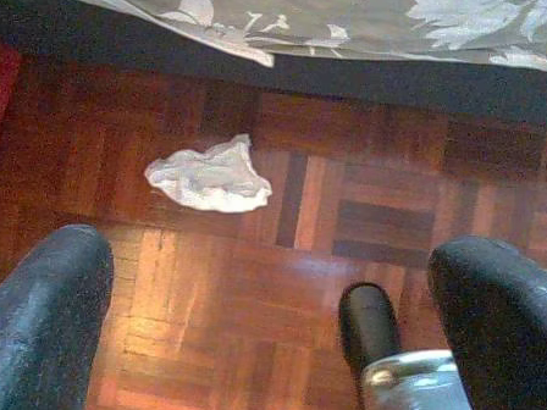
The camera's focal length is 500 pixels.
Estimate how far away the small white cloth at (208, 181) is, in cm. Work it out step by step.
Physical size ≈ 8.2 cm
Endpoints: (200, 153), (216, 210)
Size in the image = √((216 - 200)² + (210 - 153)²) = 59 px
Depth = focal length · physical size / size in the image = 500 · 8.2 / 59 = 69.5 cm
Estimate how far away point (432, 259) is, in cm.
10.2
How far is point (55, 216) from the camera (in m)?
0.702
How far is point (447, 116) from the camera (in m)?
0.669
